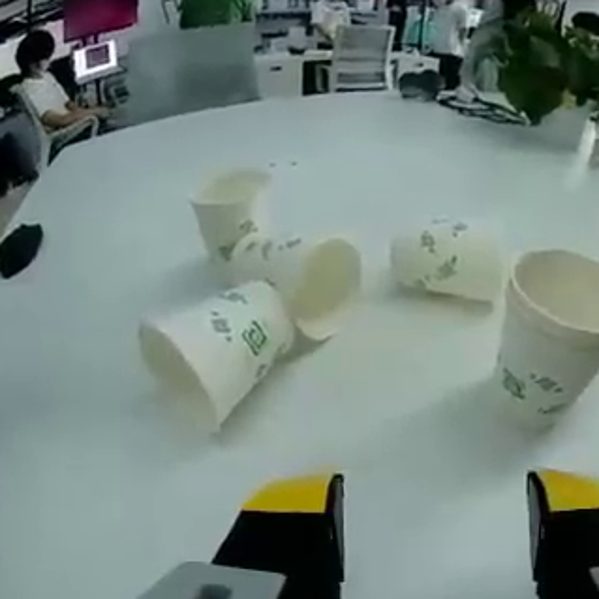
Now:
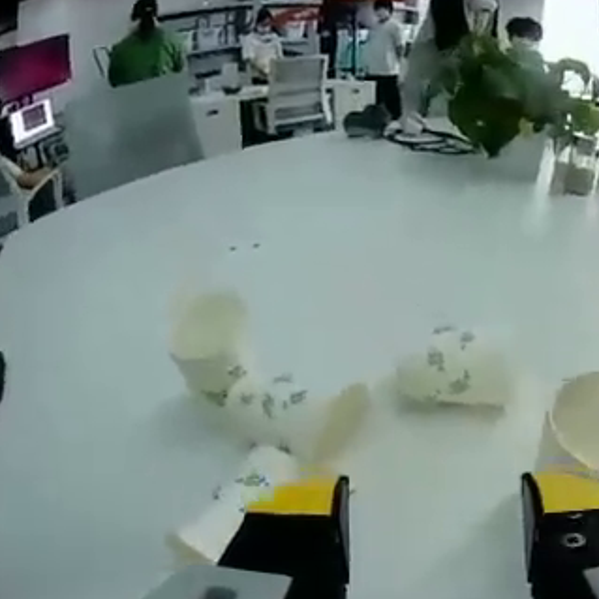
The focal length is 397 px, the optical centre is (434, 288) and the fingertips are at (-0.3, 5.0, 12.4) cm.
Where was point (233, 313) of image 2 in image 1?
[257, 182]
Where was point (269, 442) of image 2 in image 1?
[259, 277]
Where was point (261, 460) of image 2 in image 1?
[248, 289]
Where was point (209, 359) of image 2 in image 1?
[224, 206]
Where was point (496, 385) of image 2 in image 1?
[485, 279]
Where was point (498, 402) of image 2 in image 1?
[487, 299]
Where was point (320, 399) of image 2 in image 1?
[310, 243]
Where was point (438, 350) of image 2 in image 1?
[430, 233]
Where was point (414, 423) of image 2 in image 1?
[403, 307]
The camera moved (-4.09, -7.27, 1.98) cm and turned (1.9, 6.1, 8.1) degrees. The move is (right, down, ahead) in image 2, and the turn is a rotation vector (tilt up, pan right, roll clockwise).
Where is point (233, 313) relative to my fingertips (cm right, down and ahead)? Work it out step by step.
Same point in image 1: (257, 182)
Lens distortion: too large to triangulate
Depth ≈ 26.0 cm
Right of the camera ≈ -14.5 cm
Down from the camera ≈ 1.8 cm
Offset = (right, down, depth) − fingertips = (-14.5, 1.8, 26.0) − (-0.3, 5.0, 12.4) = (-14.2, -3.2, 13.6) cm
Between the fingers? no
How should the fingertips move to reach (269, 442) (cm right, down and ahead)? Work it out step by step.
Same point in image 1: (259, 277)
Lens distortion: too large to triangulate
Depth ≈ 21.7 cm
Right of the camera ≈ -10.2 cm
Down from the camera ≈ 9.5 cm
Offset = (right, down, depth) − fingertips = (-10.2, 9.5, 21.7) − (-0.3, 5.0, 12.4) = (-9.9, 4.5, 9.3) cm
Between the fingers? no
